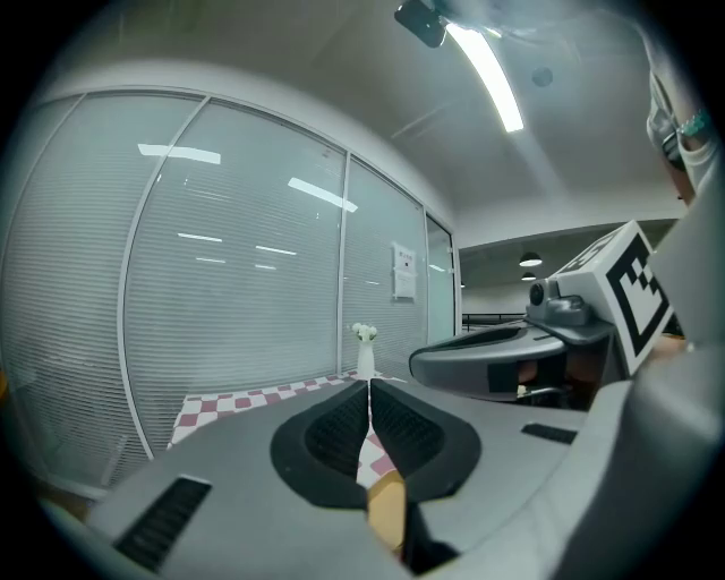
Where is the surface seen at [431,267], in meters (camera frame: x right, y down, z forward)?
(0.776, -0.264, 1.876)

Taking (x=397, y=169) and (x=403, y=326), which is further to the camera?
(x=397, y=169)

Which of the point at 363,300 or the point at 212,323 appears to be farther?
the point at 363,300

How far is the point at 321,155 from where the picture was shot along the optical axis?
99.3 centimetres

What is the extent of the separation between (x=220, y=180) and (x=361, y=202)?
919mm

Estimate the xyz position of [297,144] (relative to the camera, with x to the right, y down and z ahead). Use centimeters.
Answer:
(-43.4, -96.3, 87.6)

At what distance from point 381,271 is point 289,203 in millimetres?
774

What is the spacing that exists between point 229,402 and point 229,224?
77.5 cm

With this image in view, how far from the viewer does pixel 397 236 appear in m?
1.440

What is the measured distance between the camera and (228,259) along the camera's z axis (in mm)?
649

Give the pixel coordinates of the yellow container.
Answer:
(385,513)

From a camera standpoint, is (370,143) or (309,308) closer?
(309,308)

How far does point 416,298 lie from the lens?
5.155 feet

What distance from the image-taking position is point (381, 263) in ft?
4.210

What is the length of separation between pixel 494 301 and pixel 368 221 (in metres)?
5.513

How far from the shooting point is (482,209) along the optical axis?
85.38 inches

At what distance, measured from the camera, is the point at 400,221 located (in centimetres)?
149.6

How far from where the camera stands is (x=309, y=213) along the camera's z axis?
0.930m
